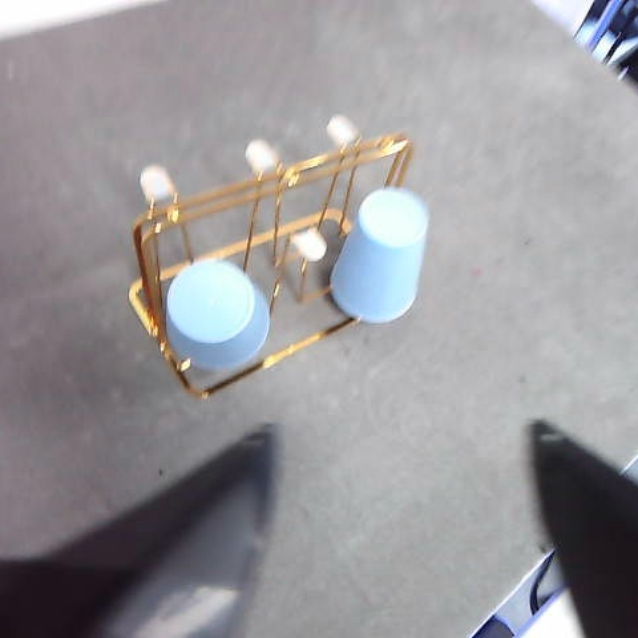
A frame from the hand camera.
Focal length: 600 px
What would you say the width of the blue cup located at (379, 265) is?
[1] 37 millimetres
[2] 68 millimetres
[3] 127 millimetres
2
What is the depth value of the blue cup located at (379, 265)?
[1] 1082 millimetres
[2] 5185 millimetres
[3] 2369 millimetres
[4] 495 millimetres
4
